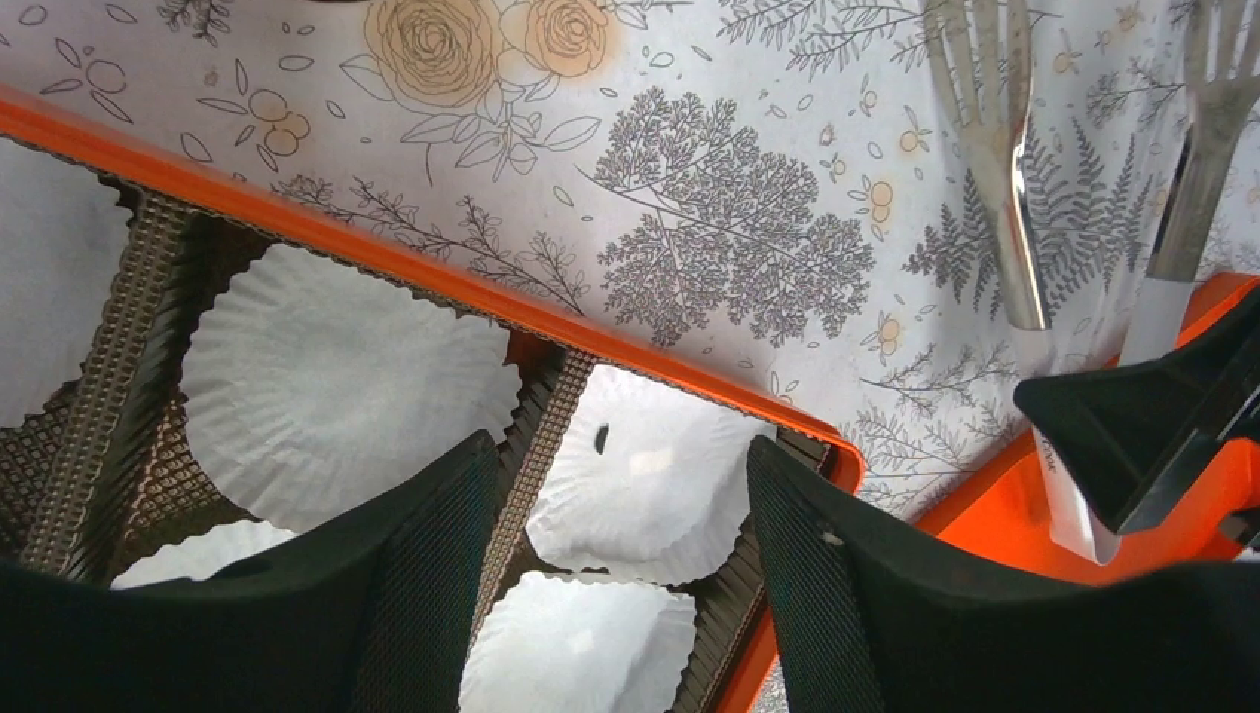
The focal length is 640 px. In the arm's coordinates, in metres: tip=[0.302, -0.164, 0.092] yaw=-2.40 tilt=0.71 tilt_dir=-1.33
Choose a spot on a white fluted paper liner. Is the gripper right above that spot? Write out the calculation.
White fluted paper liner: pixel (343, 382)
Where the gripper would land: (552, 374)
Error right in the image ≈ -0.062 m
Error up in the image ≈ 0.000 m
Image right, in the arm's axes = (cos(yaw), sin(yaw)) = (cos(-2.40), sin(-2.40)) = (-0.737, -0.675)
Image up, in the arm's axes = (-sin(yaw), cos(yaw)) = (0.675, -0.737)
Move = error right × image right + error up × image up = -0.062 × (-0.737, -0.675) + 0.000 × (0.675, -0.737) = (0.046, 0.042) m
Goal = tip + move = (0.302, -0.164) + (0.046, 0.042) = (0.348, -0.122) m
Distance to move = √(0.046² + 0.042²) = 0.062 m
Lined up (within 0.02 m)? 0.062 ≥ 0.02, so no
